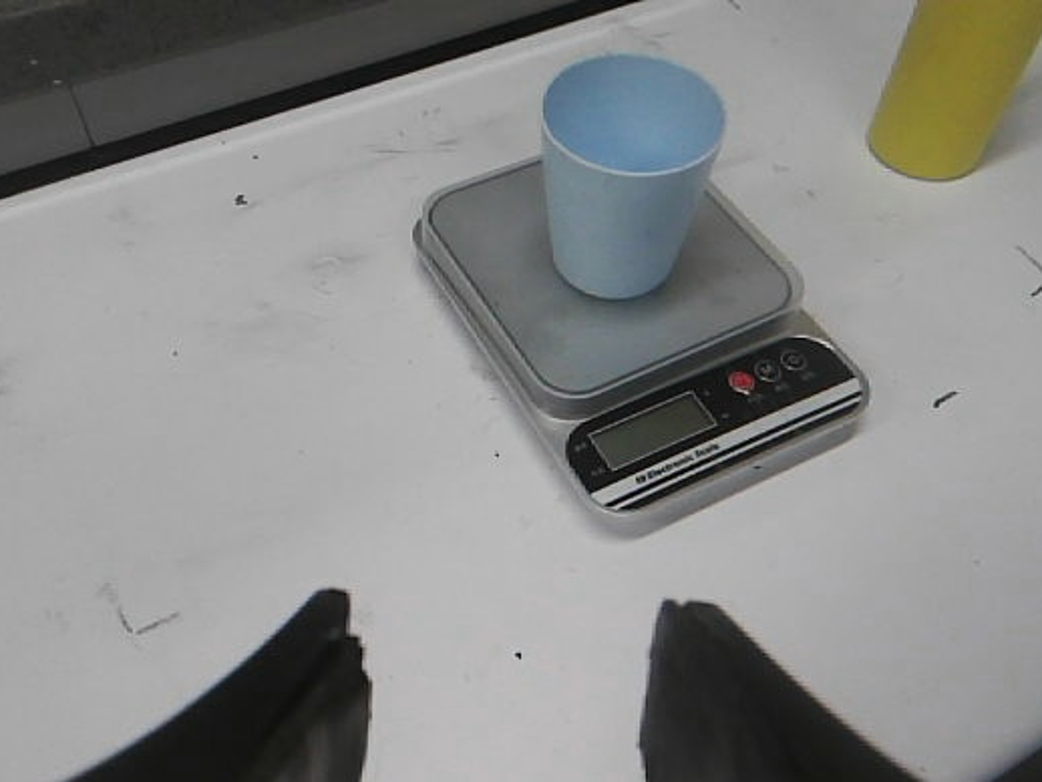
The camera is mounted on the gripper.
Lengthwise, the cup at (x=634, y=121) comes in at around 10 centimeters.
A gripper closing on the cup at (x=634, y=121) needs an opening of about 7 centimeters.
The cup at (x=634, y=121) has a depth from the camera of 43 centimeters.
